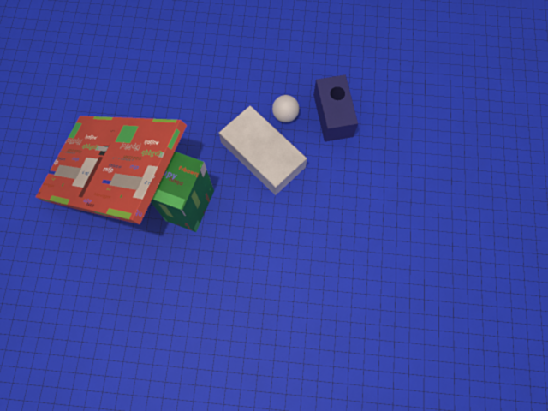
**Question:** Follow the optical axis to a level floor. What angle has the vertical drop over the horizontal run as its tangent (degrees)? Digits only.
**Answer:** 73

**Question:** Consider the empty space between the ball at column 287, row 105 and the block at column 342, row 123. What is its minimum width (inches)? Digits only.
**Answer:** 0.9

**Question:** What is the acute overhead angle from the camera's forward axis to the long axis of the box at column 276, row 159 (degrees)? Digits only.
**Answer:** 45

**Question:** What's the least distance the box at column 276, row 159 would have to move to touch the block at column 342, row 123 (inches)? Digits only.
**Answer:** 1.6

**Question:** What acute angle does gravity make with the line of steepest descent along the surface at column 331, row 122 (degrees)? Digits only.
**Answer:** 89

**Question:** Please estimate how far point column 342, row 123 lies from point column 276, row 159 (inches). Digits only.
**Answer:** 3.4

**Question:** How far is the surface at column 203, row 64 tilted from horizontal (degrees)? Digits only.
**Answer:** 0

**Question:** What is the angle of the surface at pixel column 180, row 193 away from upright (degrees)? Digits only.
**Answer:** 90

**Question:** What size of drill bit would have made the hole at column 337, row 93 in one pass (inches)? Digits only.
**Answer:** 0.7

